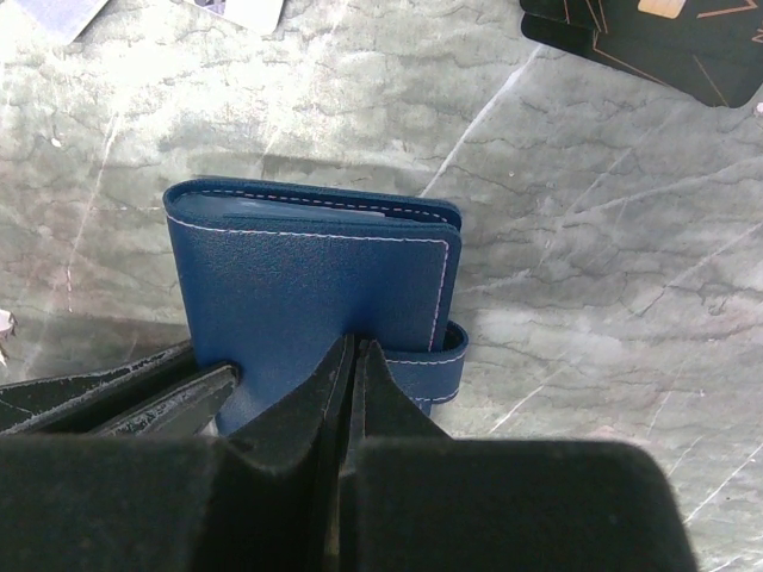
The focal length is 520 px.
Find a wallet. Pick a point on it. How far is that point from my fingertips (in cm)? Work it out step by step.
Where the fingertips would meet: at (356, 348), depth ≈ 14.9 cm
Wallet: at (312, 262), depth ≈ 13.6 cm
Forward = object depth - fingertip depth = 13.6 - 14.9 = -1.3 cm
Right of the fingertips ≈ -1.1 cm
Down from the fingertips ≈ -2.4 cm
Distance = √(forward² + right² + down²) = √((-1.3)² + (-1.1)² + (-2.4)²) = 2.9 cm
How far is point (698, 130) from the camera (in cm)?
11.9
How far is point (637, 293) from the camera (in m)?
0.150
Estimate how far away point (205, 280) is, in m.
0.142
